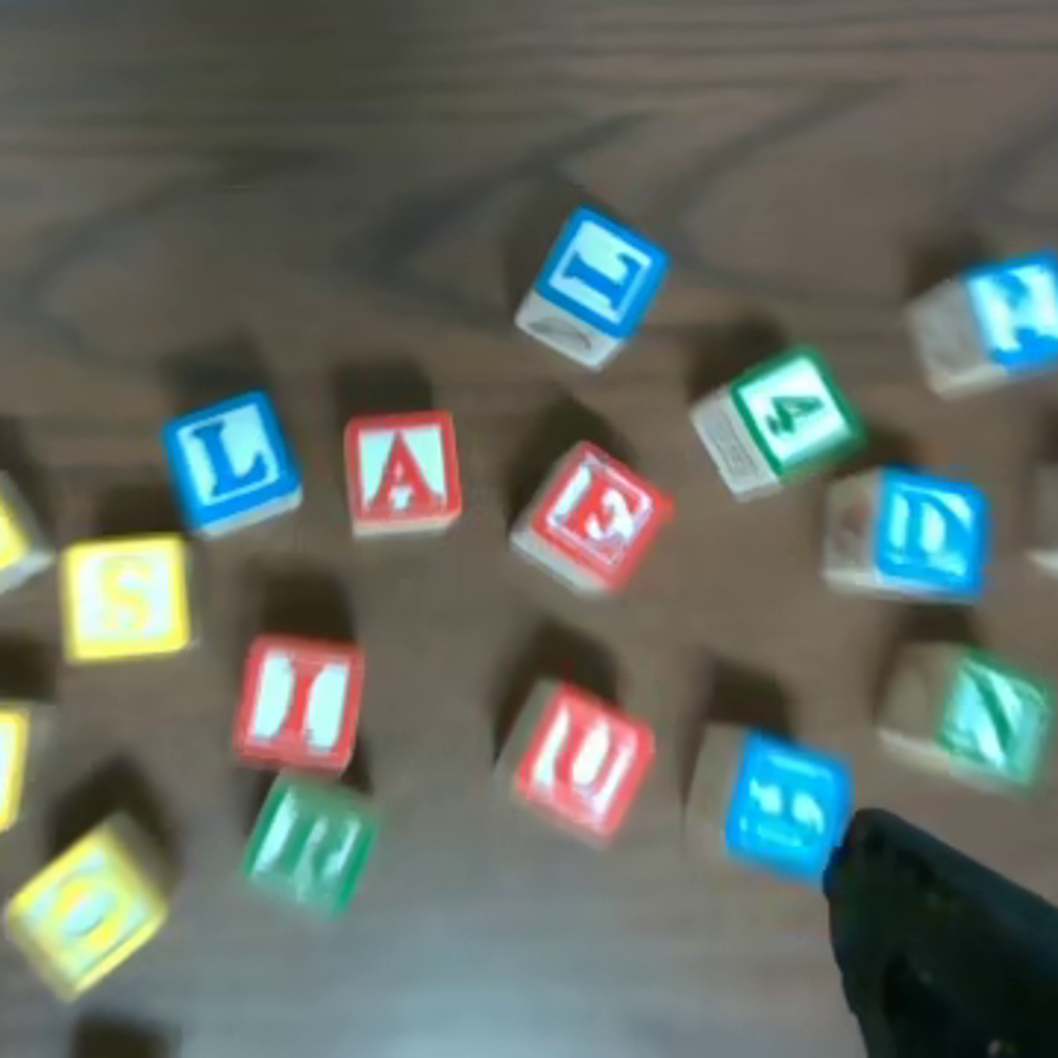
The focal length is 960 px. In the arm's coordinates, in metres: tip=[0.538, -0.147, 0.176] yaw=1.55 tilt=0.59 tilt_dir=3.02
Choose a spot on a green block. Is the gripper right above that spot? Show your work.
Green block: at (315, 827)
Spot straight below the gripper: (344, 736)
Error right in the image ~ -0.007 m
Error up in the image ~ -0.023 m
Image right, in the arm's axes = (cos(yaw), sin(yaw)) = (cos(1.55), sin(1.55)) = (0.021, 1.000)
Image up, in the arm's axes = (-sin(yaw), cos(yaw)) = (-1.000, 0.021)
Move = error right * image right + error up * image up = -0.007 * (0.021, 1.000) + (-0.023) * (-1.000, 0.021) = (0.023, -0.007) m
Target = tip + move = (0.538, -0.147) + (0.023, -0.007) = (0.561, -0.154) m
Length of the move = sqrt(0.023**2 + (-0.007)**2) = 0.024 m
Lined up (within 0.02 m)? 0.024 >= 0.02, so no
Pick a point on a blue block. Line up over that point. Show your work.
Blue block: at (230, 465)
Spot straight below the gripper: (344, 736)
Error right in the image ~ -0.031 m
Error up in the image ~ 0.071 m
Image right, in the arm's axes = (cos(yaw), sin(yaw)) = (cos(1.55), sin(1.55)) = (0.021, 1.000)
Image up, in the arm's axes = (-sin(yaw), cos(yaw)) = (-1.000, 0.021)
Move = error right * image right + error up * image up = -0.031 * (0.021, 1.000) + 0.071 * (-1.000, 0.021) = (-0.072, -0.030) m
Target = tip + move = (0.538, -0.147) + (-0.072, -0.030) = (0.466, -0.177) m
Length of the move = sqrt((-0.072)**2 + (-0.030)**2) = 0.078 m
Lined up to begin with (within 0.02 m)? 0.078 >= 0.02, so no
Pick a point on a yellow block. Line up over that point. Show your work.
Yellow block: at (127, 574)
Spot straight below the gripper: (344, 736)
Error right in the image ~ -0.058 m
Error up in the image ~ 0.042 m
Image right, in the arm's axes = (cos(yaw), sin(yaw)) = (cos(1.55), sin(1.55)) = (0.021, 1.000)
Image up, in the arm's axes = (-sin(yaw), cos(yaw)) = (-1.000, 0.021)
Move = error right * image right + error up * image up = -0.058 * (0.021, 1.000) + 0.042 * (-1.000, 0.021) = (-0.043, -0.057) m
Target = tip + move = (0.538, -0.147) + (-0.043, -0.057) = (0.495, -0.204) m
Length of the move = sqrt((-0.043)**2 + (-0.057)**2) = 0.071 m
Lined up to begin with (within 0.02 m)? 0.071 >= 0.02, so no
